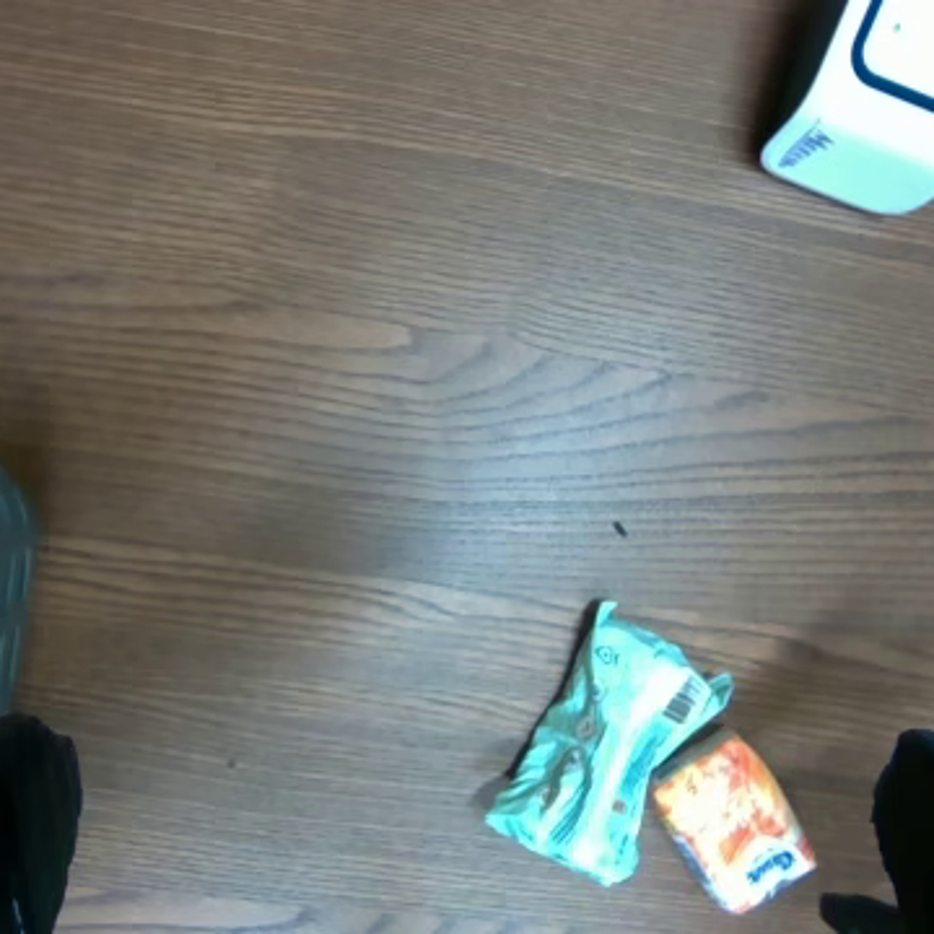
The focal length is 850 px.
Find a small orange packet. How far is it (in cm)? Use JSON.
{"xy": [719, 802], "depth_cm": 40.2}
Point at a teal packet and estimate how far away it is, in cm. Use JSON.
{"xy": [634, 704], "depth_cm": 39.6}
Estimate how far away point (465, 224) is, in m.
0.416
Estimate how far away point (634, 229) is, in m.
0.427
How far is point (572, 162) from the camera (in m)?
0.423
